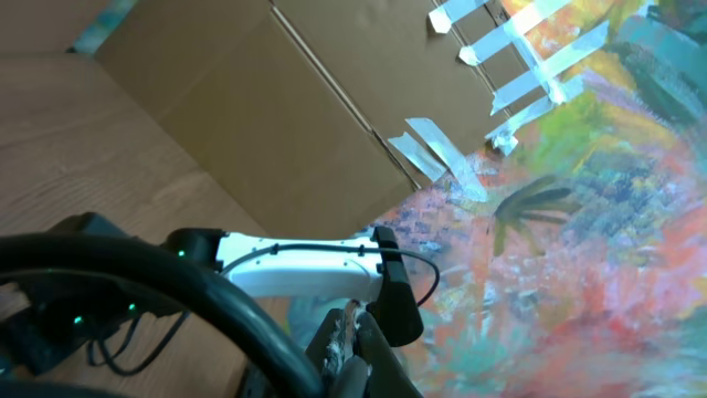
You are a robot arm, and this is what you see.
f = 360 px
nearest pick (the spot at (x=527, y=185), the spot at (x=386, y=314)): The spot at (x=386, y=314).
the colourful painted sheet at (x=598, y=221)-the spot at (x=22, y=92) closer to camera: The spot at (x=22, y=92).
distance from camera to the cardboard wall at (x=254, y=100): 933 mm.
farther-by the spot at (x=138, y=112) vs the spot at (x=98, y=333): 532 mm.
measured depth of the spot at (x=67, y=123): 713 mm.
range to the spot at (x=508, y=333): 1238 mm.
